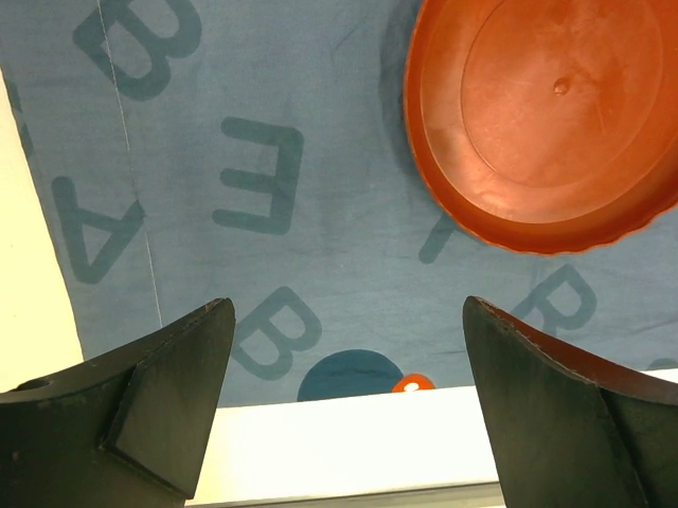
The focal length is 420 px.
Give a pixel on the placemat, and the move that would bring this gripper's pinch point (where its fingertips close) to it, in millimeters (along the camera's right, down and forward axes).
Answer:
[266,159], offset (-42, -69, 67)

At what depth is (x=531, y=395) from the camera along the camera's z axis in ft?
0.305

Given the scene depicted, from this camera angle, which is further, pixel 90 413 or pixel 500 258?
pixel 500 258

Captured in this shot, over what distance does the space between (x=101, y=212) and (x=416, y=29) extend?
18.5 centimetres

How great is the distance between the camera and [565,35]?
204mm

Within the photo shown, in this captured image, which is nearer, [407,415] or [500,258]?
[500,258]

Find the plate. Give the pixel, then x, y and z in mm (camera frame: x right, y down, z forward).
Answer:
[540,118], at (104, -73, 218)

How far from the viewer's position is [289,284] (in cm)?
24.1

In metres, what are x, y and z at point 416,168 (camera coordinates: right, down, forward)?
(0.039, -0.046, 0.223)

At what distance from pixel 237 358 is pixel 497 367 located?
18.2cm

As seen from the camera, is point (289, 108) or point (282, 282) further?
point (282, 282)

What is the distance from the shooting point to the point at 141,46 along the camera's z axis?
0.196m

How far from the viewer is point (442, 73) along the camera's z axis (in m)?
0.206

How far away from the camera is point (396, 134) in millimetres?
217

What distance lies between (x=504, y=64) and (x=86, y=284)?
257 millimetres

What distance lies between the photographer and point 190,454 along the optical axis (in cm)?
10.9

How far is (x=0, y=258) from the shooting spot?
22.8 cm

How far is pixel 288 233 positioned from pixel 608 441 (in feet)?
0.610

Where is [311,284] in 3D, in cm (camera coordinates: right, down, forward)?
(-1.9, 1.7, 24.2)
